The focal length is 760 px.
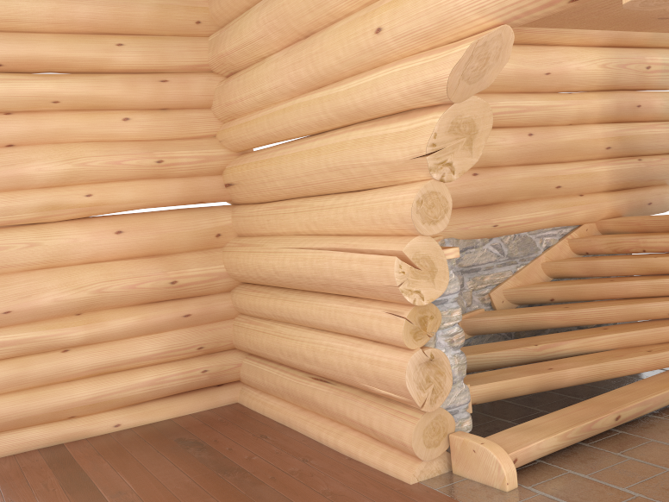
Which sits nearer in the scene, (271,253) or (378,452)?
(378,452)

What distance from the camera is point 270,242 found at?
22.2 ft

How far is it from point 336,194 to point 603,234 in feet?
10.5

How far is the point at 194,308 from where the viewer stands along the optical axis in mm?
7500

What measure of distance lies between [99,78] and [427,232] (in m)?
3.68

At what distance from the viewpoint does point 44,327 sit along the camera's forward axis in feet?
22.6

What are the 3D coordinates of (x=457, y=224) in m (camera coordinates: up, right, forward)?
(0.23, 1.09, 6.72)

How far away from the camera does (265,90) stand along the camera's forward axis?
6426mm

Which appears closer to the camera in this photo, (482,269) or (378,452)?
(378,452)

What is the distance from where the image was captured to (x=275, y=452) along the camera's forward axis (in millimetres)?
6036

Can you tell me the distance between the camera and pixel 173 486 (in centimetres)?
553

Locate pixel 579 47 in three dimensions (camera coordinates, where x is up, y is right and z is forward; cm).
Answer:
(203, 244, 746)

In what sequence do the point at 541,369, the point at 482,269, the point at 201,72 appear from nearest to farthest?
the point at 541,369 → the point at 482,269 → the point at 201,72

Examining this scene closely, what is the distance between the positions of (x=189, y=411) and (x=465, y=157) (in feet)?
13.4

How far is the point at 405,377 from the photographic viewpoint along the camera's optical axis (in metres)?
4.93

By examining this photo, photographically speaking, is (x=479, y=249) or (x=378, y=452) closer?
(x=378, y=452)

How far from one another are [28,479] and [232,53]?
3932 millimetres

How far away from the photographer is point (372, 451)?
5.50 metres

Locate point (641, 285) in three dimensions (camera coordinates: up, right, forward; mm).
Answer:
(-312, 2738, 6697)

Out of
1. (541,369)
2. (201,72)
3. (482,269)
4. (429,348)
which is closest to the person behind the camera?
(429,348)

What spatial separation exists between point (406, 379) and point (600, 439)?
1652 millimetres

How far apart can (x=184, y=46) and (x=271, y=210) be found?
1.88m

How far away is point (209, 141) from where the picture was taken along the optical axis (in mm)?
7557
